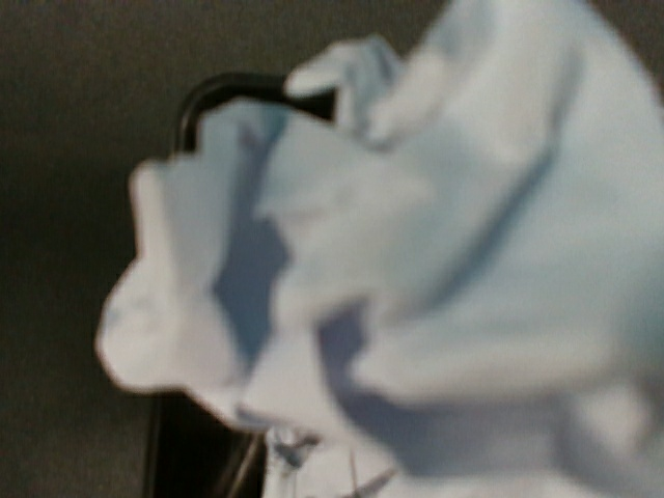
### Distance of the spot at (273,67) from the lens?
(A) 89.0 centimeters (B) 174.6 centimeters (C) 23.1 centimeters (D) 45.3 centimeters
(C)

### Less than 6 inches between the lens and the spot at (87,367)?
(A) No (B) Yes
(A)

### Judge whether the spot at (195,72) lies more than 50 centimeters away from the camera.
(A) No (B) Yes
(A)

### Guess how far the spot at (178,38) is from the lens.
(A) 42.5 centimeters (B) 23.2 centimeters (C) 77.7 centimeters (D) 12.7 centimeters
(B)

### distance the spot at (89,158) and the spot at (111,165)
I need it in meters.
0.008 meters

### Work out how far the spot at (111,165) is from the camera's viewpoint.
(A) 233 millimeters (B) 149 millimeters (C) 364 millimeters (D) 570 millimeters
(A)

